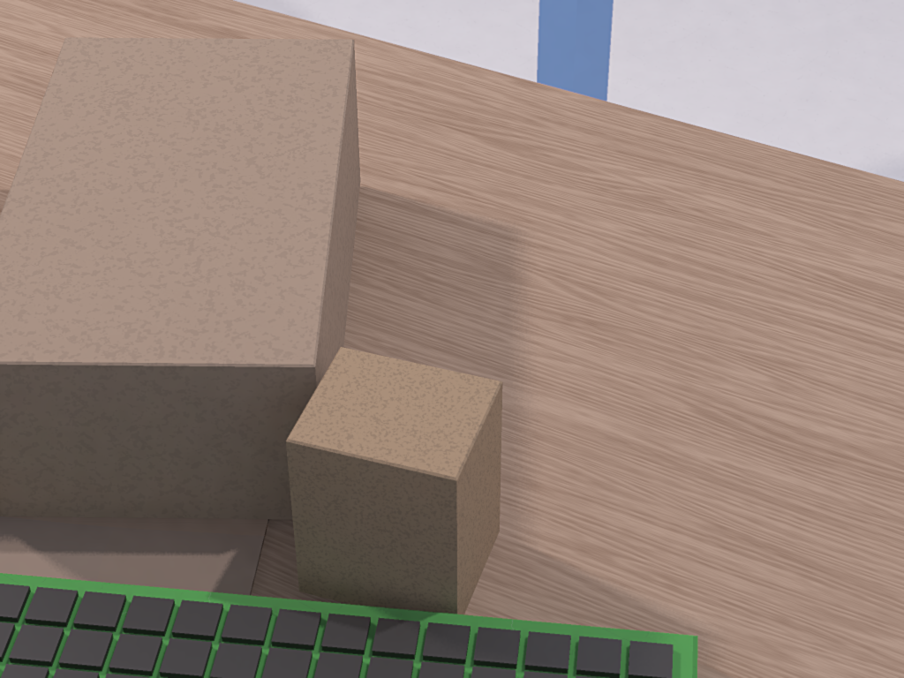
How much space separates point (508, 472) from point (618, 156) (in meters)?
0.247

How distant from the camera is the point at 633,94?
2.511 meters

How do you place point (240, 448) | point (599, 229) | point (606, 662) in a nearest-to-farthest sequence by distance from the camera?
point (606, 662), point (240, 448), point (599, 229)

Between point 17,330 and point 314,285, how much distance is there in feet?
0.388

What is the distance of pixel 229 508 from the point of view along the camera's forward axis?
2.352 feet

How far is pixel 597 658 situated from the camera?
2.111ft

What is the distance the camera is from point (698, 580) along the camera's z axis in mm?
698

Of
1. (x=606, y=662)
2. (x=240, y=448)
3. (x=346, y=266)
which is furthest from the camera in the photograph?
(x=346, y=266)

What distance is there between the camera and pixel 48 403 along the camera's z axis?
0.680 metres

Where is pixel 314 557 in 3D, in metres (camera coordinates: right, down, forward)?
(-0.053, 0.085, 0.676)

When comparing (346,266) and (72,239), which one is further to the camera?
(346,266)

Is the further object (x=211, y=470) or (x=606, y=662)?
(x=211, y=470)

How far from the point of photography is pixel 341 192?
78.1 centimetres

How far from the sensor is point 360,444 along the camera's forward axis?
63.7 centimetres

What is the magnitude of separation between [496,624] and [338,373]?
0.113 m

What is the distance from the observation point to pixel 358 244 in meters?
0.869

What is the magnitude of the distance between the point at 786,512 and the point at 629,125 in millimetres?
295

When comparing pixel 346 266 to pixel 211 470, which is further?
pixel 346 266

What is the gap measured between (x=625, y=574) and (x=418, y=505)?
0.355 feet

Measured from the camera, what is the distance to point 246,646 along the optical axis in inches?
25.52

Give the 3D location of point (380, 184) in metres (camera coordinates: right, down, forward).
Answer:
(-0.037, -0.080, 0.908)

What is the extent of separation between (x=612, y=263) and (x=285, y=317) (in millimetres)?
224

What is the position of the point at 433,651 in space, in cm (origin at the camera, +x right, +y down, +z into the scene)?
(-0.7, 11.6, 64.6)
